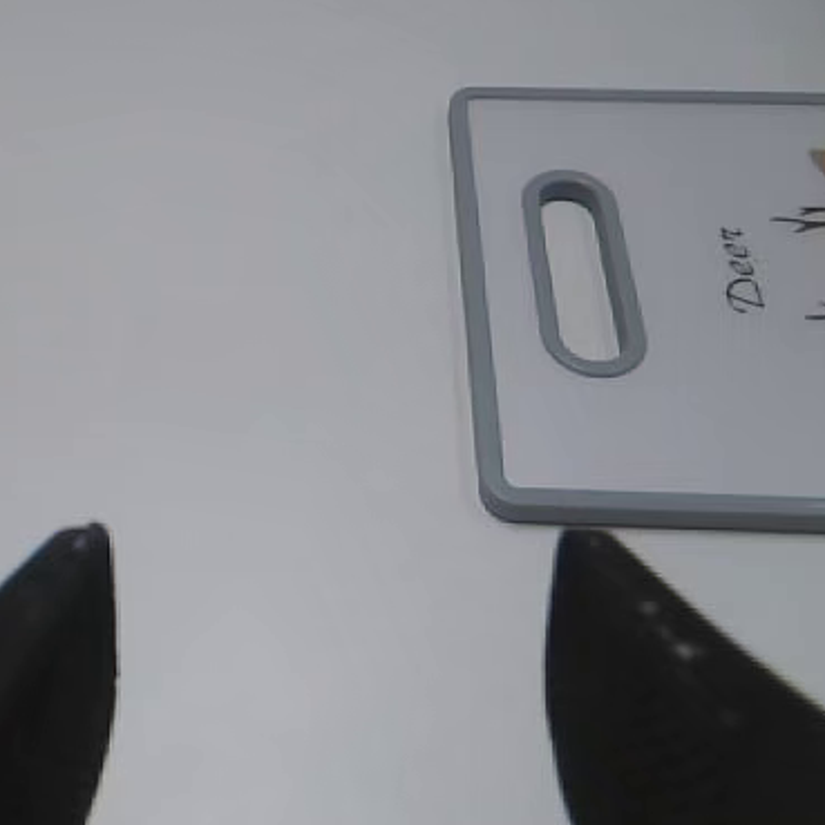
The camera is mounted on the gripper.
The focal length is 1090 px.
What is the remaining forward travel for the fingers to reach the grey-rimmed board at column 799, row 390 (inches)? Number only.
10.7
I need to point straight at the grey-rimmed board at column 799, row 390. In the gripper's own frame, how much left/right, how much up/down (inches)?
right: 7.0; down: 3.8
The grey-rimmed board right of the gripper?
yes
